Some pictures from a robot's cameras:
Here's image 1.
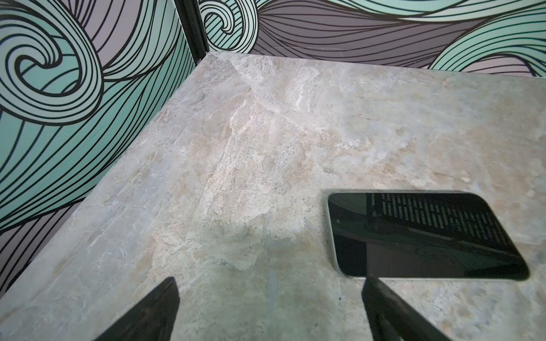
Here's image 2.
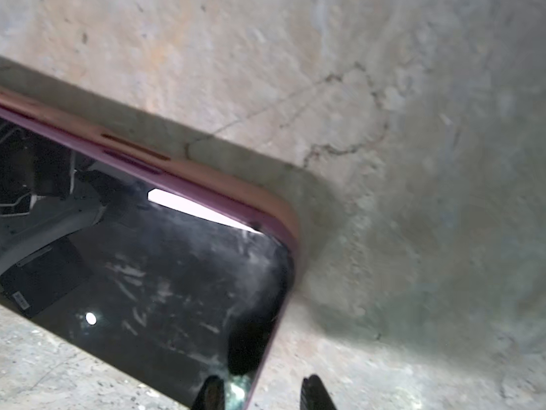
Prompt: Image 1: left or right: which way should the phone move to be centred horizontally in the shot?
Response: Left

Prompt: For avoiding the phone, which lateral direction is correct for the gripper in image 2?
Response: Right

